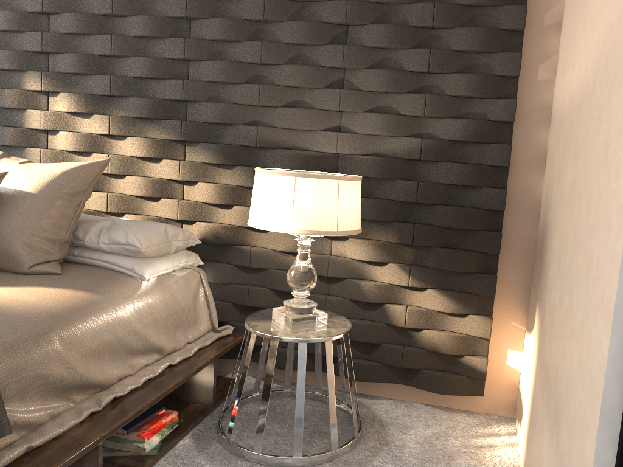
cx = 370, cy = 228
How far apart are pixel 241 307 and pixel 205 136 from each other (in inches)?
34.7

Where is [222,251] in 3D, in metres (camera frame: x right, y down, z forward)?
(-0.75, 0.12, 2.72)

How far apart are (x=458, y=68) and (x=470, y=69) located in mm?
55

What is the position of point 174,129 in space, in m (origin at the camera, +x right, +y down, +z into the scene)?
(-0.98, -0.49, 2.67)

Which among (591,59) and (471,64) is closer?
(591,59)

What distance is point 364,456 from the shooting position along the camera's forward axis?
6.99ft

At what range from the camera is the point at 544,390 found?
1776mm

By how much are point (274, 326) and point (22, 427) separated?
89 cm

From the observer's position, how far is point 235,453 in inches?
81.2

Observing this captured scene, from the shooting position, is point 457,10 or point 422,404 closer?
point 457,10

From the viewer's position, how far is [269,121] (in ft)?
8.57

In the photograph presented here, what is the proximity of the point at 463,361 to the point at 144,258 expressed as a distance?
1.52 meters

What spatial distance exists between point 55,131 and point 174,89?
74cm

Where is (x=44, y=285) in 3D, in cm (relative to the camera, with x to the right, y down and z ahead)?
(-119, 21, 196)

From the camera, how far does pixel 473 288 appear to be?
2.49 m

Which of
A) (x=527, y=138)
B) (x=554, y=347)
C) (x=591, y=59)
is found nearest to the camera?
(x=591, y=59)

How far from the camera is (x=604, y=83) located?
1.35 meters

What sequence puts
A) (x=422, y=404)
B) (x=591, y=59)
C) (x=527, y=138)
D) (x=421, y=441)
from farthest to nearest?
1. (x=422, y=404)
2. (x=527, y=138)
3. (x=421, y=441)
4. (x=591, y=59)

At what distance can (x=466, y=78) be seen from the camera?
7.82ft

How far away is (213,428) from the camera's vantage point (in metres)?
2.25

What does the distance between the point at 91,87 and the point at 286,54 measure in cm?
106

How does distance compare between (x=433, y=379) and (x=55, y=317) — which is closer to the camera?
(x=55, y=317)

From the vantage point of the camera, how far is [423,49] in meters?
2.41
